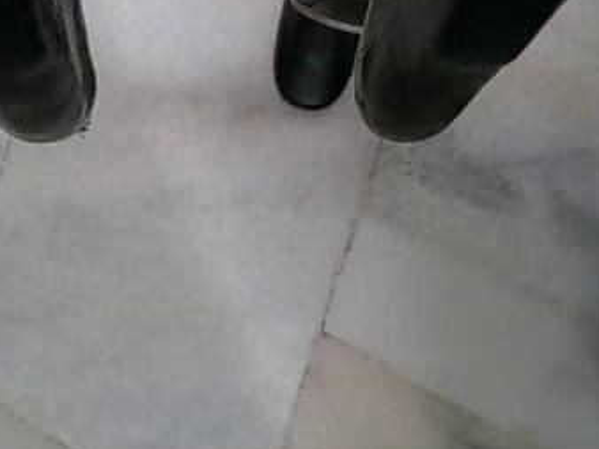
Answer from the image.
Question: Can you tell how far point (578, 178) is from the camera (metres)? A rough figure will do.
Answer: 0.62

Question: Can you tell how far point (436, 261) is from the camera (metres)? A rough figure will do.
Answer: 0.62

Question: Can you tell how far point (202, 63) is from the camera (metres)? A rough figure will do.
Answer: 0.60

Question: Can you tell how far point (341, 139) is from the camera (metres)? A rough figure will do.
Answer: 0.61

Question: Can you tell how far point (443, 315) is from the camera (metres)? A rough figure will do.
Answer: 0.63

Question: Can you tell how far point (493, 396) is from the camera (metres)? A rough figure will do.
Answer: 0.64

